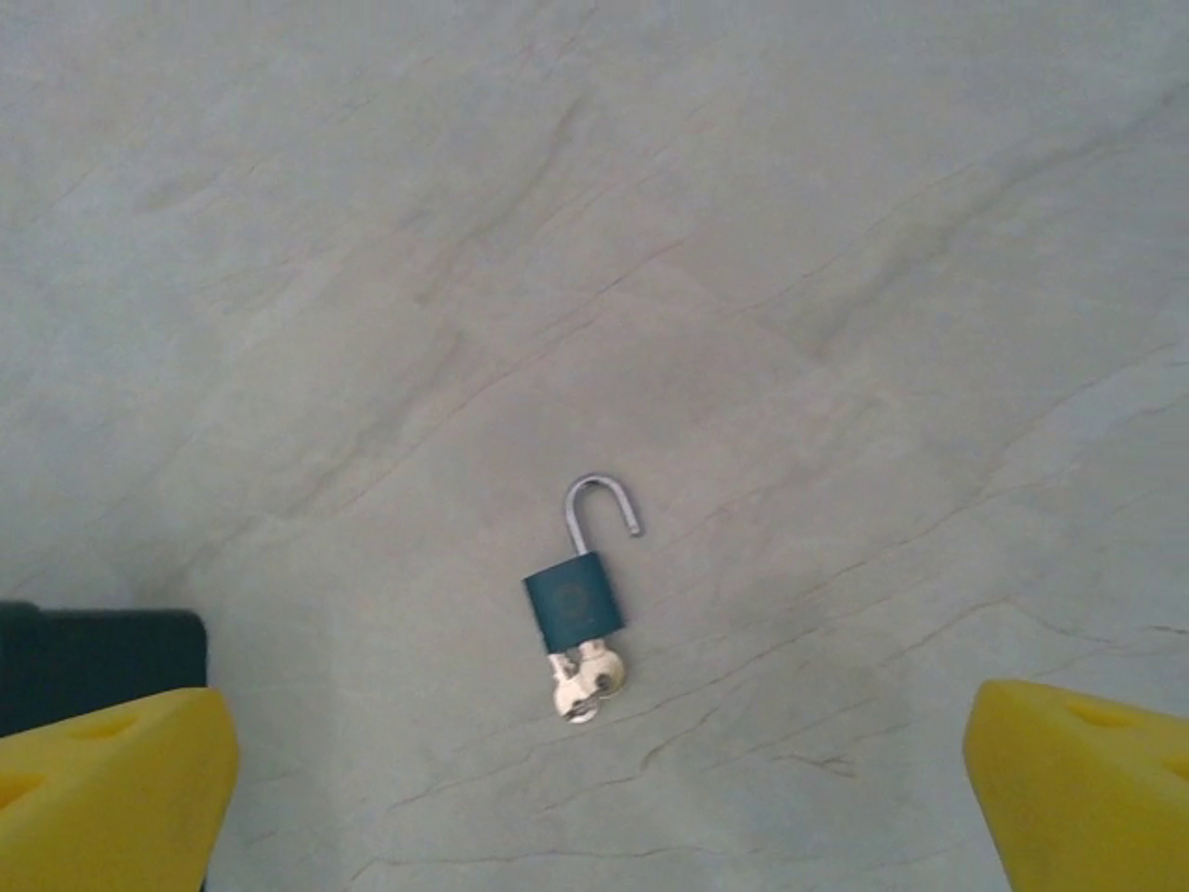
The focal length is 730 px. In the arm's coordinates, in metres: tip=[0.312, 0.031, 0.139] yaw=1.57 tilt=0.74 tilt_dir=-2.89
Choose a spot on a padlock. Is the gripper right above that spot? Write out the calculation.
Padlock: pixel (574, 603)
Going straight down, the gripper lands at: (695, 672)
Gap right in the picture: about -0.035 m
Gap up in the picture: about 0.021 m
Picture right, in the arm's axes = (cos(yaw), sin(yaw)) = (cos(1.57), sin(1.57)) = (0.001, 1.000)
Picture up, in the arm's axes = (-sin(yaw), cos(yaw)) = (-1.000, 0.001)
Move = gap right * picture right + gap up * picture up = -0.035 * (0.001, 1.000) + 0.021 * (-1.000, 0.001) = (-0.021, -0.035) m
Target = tip + move = (0.312, 0.031) + (-0.021, -0.035) = (0.291, -0.004) m
Distance to move = sqrt((-0.021)^2 + (-0.035)^2) = 0.041 m
Lined up (within 0.02 m)? 0.041 >= 0.02, so no
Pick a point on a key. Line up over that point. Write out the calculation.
Key: pixel (584, 684)
Going straight down, the gripper lands at: (695, 672)
Gap right in the picture: about -0.033 m
Gap up in the picture: about -0.003 m
Picture right, in the arm's axes = (cos(yaw), sin(yaw)) = (cos(1.57), sin(1.57)) = (0.001, 1.000)
Picture up, in the arm's axes = (-sin(yaw), cos(yaw)) = (-1.000, 0.001)
Move = gap right * picture right + gap up * picture up = -0.033 * (0.001, 1.000) + (-0.003) * (-1.000, 0.001) = (0.003, -0.033) m
Target = tip + move = (0.312, 0.031) + (0.003, -0.033) = (0.315, -0.002) m
Distance to move = sqrt(0.003^2 + (-0.033)^2) = 0.033 m
Lined up to begin with (within 0.02 m)? 0.033 >= 0.02, so no
